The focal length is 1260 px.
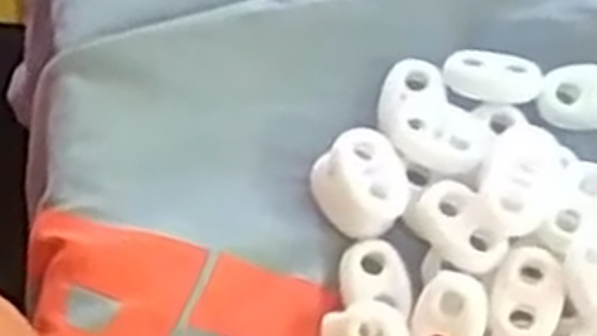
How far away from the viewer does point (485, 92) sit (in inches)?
11.75

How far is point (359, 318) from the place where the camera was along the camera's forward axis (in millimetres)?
272

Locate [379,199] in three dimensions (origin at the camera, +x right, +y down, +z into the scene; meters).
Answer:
(0.018, 0.007, 0.280)

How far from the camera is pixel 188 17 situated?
0.305m

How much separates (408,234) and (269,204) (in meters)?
0.033

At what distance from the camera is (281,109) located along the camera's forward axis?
11.92 inches

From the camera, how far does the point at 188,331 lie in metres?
0.277

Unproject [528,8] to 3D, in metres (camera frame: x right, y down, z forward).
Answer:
(0.055, -0.038, 0.310)

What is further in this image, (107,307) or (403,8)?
(403,8)

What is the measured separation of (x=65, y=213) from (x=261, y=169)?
0.155 ft

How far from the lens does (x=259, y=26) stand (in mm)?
306

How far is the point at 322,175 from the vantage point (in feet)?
0.953

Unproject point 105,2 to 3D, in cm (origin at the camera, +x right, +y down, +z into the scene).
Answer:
(-4.8, -4.1, 31.0)

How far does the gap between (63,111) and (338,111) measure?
0.217ft

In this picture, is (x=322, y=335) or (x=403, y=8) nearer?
(x=322, y=335)

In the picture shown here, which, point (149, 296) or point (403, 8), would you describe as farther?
point (403, 8)

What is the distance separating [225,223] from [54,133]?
0.049 m

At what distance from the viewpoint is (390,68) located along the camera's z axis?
306 millimetres

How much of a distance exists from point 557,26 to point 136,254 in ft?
0.377

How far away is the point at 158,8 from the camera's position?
1.013 ft

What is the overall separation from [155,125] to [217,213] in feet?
0.089
